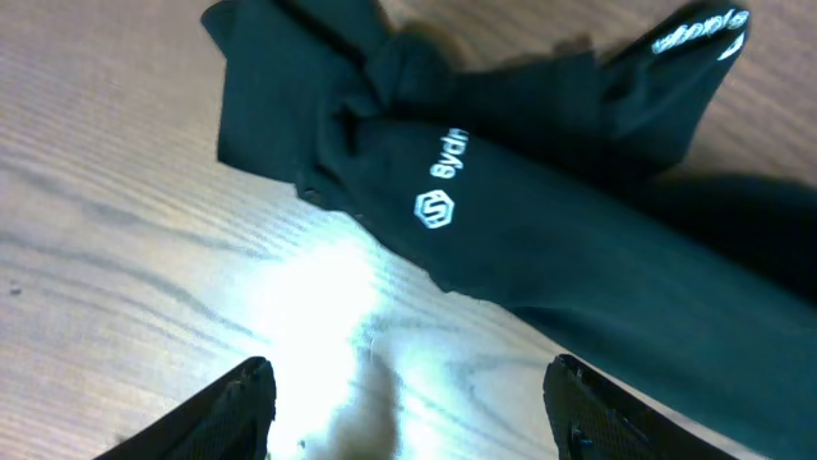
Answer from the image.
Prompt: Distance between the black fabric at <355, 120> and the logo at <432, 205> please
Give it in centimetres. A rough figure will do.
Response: ~8 centimetres

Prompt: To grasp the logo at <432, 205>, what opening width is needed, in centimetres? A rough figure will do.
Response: ~2 centimetres

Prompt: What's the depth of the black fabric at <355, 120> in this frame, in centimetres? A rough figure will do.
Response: ~28 centimetres

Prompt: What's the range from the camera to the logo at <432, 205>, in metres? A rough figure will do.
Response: ~0.25 metres

